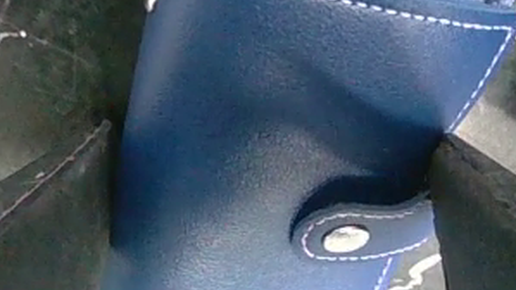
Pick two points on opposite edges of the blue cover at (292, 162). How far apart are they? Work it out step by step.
Physical span ≈ 6.3 cm
Opposite edges: (125, 129), (421, 189)
Span in pixels = √((421 − 125)² + (189 − 129)²) = 302 px
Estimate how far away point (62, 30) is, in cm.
13.5
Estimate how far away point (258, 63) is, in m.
0.118
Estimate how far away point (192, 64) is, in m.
0.119
